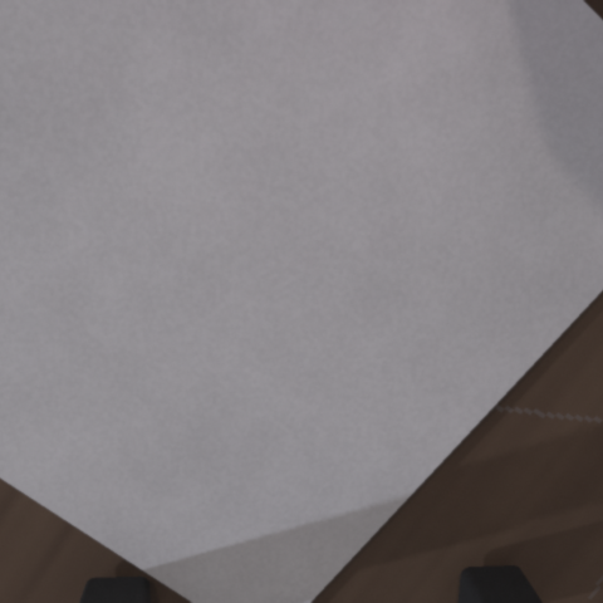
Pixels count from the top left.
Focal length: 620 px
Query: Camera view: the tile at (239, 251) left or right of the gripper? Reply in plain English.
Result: Aligning the TCP with the tile at (239, 251) requires a shift to the left.
